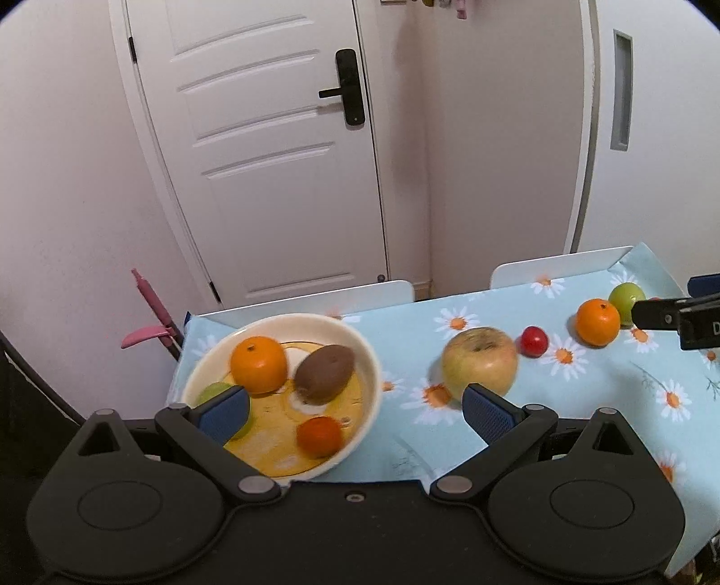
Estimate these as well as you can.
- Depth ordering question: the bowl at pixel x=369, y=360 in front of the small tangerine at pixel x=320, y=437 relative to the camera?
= No.
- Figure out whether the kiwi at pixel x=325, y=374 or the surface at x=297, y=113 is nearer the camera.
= kiwi at pixel x=325, y=374
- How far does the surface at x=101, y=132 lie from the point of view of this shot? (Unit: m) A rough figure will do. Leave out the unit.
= 0.70
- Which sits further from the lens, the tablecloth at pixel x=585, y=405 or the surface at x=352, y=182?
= surface at x=352, y=182
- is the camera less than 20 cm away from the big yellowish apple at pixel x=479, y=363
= No.
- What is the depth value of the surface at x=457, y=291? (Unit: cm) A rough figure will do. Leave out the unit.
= 116
